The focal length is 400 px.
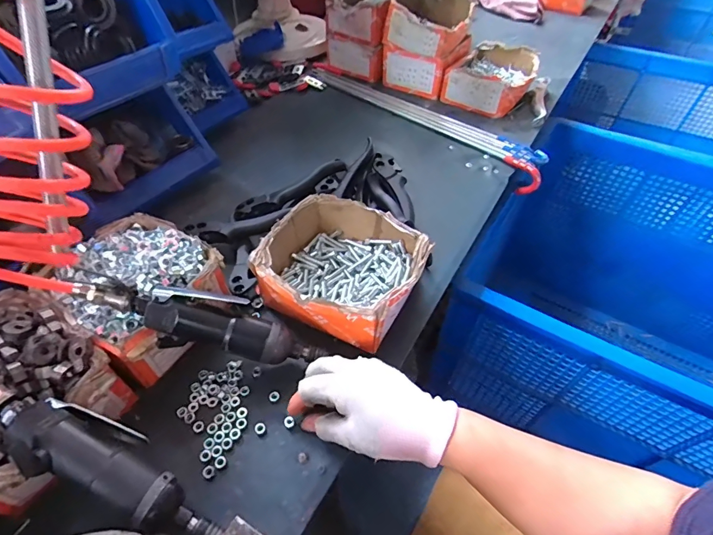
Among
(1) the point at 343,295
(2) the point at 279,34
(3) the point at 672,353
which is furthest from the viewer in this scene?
(3) the point at 672,353

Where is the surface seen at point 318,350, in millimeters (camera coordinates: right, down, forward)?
(-40, 85, 410)

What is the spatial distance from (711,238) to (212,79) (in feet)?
3.60

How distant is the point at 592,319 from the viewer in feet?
3.91

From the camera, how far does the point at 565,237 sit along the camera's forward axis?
3.630ft

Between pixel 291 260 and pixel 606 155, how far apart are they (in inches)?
30.99

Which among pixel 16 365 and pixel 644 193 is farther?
pixel 644 193

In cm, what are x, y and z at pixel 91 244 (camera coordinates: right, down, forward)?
(-30.0, -2.6, 44.1)

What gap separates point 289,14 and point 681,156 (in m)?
0.93

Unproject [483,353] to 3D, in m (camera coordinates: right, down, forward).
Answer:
(0.222, 0.151, 0.715)

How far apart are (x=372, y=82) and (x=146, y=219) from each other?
1.955 ft

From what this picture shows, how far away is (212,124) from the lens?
69.1cm

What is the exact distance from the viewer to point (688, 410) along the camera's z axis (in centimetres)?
56.1

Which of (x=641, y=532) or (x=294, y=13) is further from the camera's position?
(x=294, y=13)

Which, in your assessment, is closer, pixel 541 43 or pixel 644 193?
pixel 644 193

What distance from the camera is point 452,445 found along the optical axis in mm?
331

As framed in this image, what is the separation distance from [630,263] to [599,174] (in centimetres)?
28.0

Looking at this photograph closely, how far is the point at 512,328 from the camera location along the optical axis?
2.045 ft

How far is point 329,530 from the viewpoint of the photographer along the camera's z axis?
50.5 cm

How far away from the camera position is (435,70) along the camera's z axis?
0.77 m

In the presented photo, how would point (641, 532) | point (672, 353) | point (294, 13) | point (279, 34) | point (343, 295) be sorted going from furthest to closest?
point (672, 353) → point (294, 13) → point (279, 34) → point (343, 295) → point (641, 532)

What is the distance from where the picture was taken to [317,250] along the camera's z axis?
507mm

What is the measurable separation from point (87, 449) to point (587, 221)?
3.682ft
